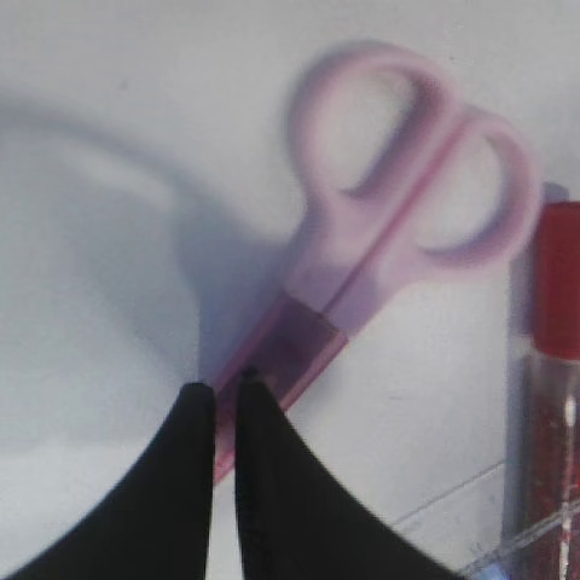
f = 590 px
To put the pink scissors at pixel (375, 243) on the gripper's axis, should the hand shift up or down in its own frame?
Up.
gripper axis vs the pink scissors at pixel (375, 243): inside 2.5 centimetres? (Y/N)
N.
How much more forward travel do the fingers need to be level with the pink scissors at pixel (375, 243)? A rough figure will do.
Approx. 2 centimetres.
